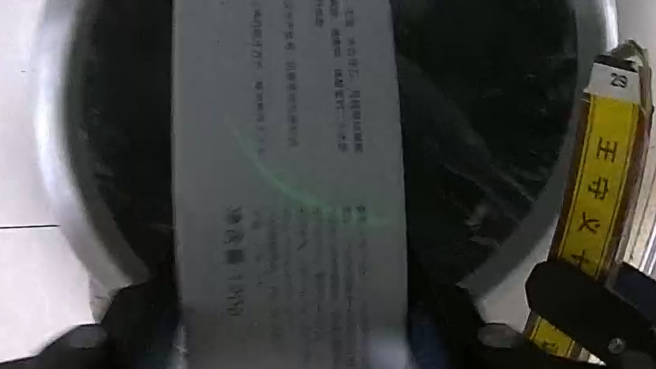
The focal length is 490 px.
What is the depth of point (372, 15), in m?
0.10
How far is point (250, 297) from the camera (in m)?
0.09
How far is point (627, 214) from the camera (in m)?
0.11
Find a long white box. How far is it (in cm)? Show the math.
Pixel: (288, 148)
Edges: (174, 223), (404, 218)
Apparent span = √((404 - 174)² + (223 - 218)²) = 230 px
Physical span ≈ 4.4 cm
Distance from the camera = focal length × physical span / apparent span = 490 × 4.4 / 230 = 9.4 cm
